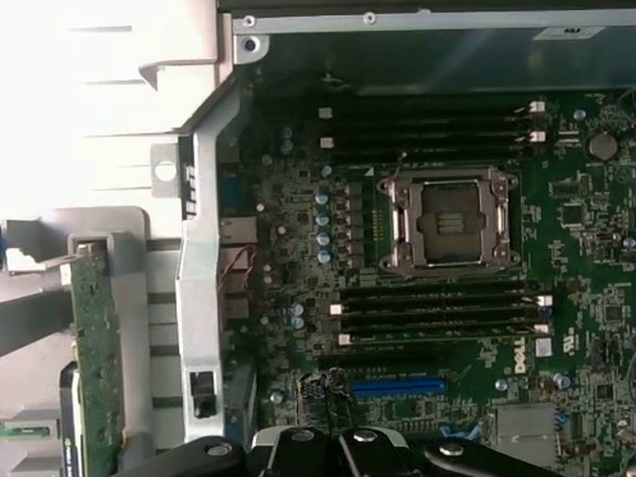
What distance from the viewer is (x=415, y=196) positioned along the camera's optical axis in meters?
0.358

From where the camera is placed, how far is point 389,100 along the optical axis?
0.358 m

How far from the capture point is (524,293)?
1.197 feet

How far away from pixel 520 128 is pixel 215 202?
9.58 inches

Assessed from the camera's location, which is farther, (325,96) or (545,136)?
(545,136)

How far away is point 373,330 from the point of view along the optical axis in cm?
35.9

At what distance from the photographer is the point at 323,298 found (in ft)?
1.181

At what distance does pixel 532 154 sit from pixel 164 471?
1.120 ft

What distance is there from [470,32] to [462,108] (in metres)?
0.118

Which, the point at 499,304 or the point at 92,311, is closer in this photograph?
the point at 92,311

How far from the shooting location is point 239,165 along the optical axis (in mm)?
354

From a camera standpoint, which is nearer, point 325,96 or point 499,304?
point 325,96

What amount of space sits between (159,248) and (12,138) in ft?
0.446

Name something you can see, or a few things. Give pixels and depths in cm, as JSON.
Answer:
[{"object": "CPU socket", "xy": [448, 223], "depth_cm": 36.3}]

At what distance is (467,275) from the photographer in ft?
1.196

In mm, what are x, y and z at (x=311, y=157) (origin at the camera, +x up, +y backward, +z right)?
(57, -357, -5)

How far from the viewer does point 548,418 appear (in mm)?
367

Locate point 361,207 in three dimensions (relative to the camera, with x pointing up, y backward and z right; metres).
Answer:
(0.021, -0.355, 0.030)
